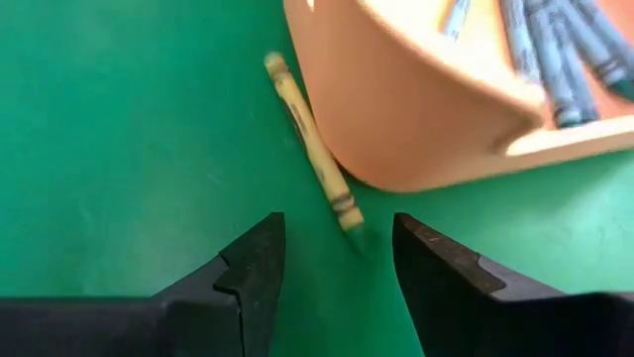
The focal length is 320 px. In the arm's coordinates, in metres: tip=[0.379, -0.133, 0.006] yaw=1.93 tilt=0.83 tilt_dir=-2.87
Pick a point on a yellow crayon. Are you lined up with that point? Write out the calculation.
Yellow crayon: at (347, 209)
Where the gripper would land if lowered vertically: (341, 237)
Offset right in the picture ≈ 0.001 m
Offset up in the picture ≈ 0.008 m
Picture right, in the arm's axes = (cos(yaw), sin(yaw)) = (cos(1.93), sin(1.93)) = (-0.352, 0.936)
Picture up, in the arm's axes = (-sin(yaw), cos(yaw)) = (-0.936, -0.352)
Move = offset right · picture right + offset up · picture up = 0.001 · (-0.352, 0.936) + 0.008 · (-0.936, -0.352) = (-0.008, -0.002) m
Target = tip + move = (0.379, -0.133) + (-0.008, -0.002) = (0.371, -0.135) m
Distance to move = √((-0.008)² + (-0.002)²) = 0.008 m
Lined up (within 0.02 m)? 0.008 < 0.02, so yes
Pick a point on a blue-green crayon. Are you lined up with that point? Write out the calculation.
Blue-green crayon: at (511, 21)
Where the gripper would land if lowered vertically: (341, 237)
Offset right in the picture ≈ 0.089 m
Offset up in the picture ≈ 0.112 m
Picture right, in the arm's axes = (cos(yaw), sin(yaw)) = (cos(1.93), sin(1.93)) = (-0.352, 0.936)
Picture up, in the arm's axes = (-sin(yaw), cos(yaw)) = (-0.936, -0.352)
Move = offset right · picture right + offset up · picture up = 0.089 · (-0.352, 0.936) + 0.112 · (-0.936, -0.352) = (-0.136, 0.044) m
Target = tip + move = (0.379, -0.133) + (-0.136, 0.044) = (0.243, -0.089) m
Distance to move = √((-0.136)² + 0.044²) = 0.143 m
Lined up (within 0.02 m)? 0.143 ≥ 0.02, so no
